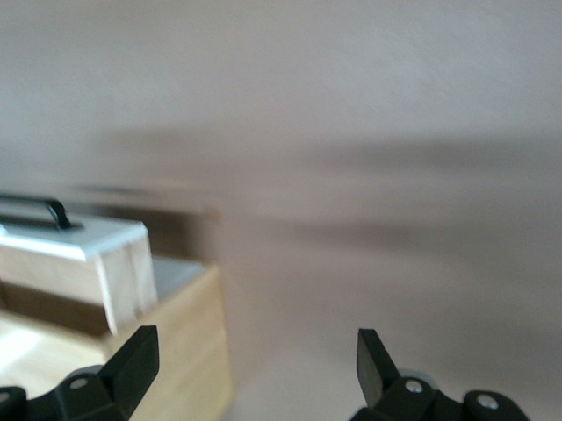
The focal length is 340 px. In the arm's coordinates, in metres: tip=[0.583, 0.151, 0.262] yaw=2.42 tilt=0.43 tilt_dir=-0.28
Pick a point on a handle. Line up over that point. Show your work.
Handle: pixel (55, 208)
Going straight down, the gripper lands at: (358, 202)
Error right in the image ≈ -0.302 m
Error up in the image ≈ 0.004 m
Image right, in the arm's axes = (cos(yaw), sin(yaw)) = (cos(2.42), sin(2.42)) = (-0.751, 0.661)
Image up, in the arm's axes = (-sin(yaw), cos(yaw)) = (-0.661, -0.751)
Move = error right * image right + error up * image up = -0.302 * (-0.751, 0.661) + 0.004 * (-0.661, -0.751) = (0.224, -0.203) m
Target = tip + move = (0.583, 0.151) + (0.224, -0.203) = (0.807, -0.052) m
Distance to move = sqrt(0.224^2 + (-0.203)^2) = 0.302 m
Already lined up (within 0.02 m)? 0.302 >= 0.02, so no
